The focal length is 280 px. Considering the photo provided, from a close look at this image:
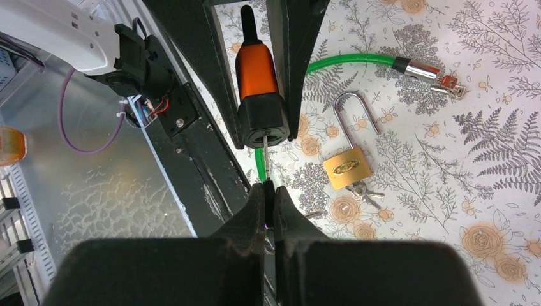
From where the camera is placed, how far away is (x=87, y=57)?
13.14 inches

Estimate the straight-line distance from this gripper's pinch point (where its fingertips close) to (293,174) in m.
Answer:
0.279

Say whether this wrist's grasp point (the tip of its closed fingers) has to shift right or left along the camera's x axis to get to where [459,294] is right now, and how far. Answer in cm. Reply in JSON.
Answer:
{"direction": "right", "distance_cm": 2.1}

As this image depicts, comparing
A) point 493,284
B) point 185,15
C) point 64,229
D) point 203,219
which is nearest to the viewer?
point 185,15

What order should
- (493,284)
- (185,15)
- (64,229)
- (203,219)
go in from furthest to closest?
(64,229), (203,219), (493,284), (185,15)

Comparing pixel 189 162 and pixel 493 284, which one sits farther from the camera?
pixel 189 162

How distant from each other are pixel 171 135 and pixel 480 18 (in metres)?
0.497

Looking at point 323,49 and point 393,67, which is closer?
point 393,67

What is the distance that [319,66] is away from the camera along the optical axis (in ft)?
1.370

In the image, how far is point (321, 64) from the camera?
1.363 ft

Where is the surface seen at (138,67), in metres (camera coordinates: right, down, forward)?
(-0.200, -0.132, 0.407)

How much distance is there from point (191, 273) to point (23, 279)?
2.705 ft

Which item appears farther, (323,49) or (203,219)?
(203,219)

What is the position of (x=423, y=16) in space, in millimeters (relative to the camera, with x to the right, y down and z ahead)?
(210, -195, 382)

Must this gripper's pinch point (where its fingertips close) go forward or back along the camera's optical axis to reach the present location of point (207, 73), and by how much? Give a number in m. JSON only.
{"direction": "back", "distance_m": 0.036}

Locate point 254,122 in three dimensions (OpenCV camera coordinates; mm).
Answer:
(-8, -15, 121)

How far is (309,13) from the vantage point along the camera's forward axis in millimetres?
101

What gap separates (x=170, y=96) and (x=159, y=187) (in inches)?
6.57

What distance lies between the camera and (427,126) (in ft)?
1.221

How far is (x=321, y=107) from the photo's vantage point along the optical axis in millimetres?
419

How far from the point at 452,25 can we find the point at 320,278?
1.496 feet

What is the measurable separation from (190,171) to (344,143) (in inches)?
10.42

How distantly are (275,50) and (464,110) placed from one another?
1.114 ft

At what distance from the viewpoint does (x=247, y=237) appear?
7.9 centimetres

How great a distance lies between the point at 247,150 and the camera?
0.453 metres

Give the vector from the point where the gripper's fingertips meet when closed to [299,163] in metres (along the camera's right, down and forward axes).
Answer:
(0.041, -0.007, 0.275)

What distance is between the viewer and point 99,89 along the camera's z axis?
566 millimetres
